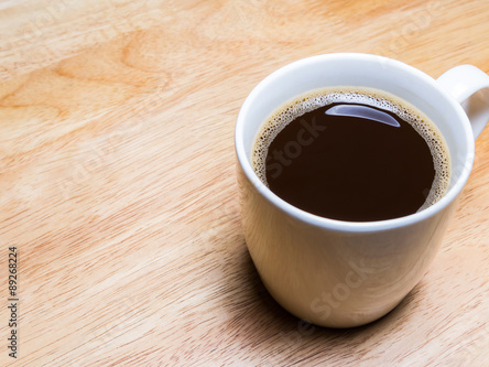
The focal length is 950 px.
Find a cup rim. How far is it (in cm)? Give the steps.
Location: (343, 223)
Opposite edges: (235, 135), (470, 170)
Size in pixels = sqrt((470 - 235)^2 + (170 - 135)^2) = 238 px
Physical size ≈ 8.0 cm
Depth = focal length * physical size / size in pixels = 950 * 8.0 / 238 = 31.9 cm
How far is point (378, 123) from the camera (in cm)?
38.6
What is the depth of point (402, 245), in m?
0.325
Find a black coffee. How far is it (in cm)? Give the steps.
Location: (352, 154)
Opposite edges: (256, 143), (447, 165)
Size in pixels = sqrt((447 - 256)^2 + (165 - 143)^2) = 192 px
Physical size ≈ 7.5 cm
Depth = focal length * physical size / size in pixels = 950 * 7.5 / 192 = 37.1 cm
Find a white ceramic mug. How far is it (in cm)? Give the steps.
Location: (354, 249)
Opposite edges: (294, 313), (417, 71)
Size in pixels = sqrt((417 - 294)^2 + (313 - 71)^2) = 271 px
Physical size ≈ 9.9 cm
Depth = focal length * physical size / size in pixels = 950 * 9.9 / 271 = 34.7 cm
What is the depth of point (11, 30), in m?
0.466
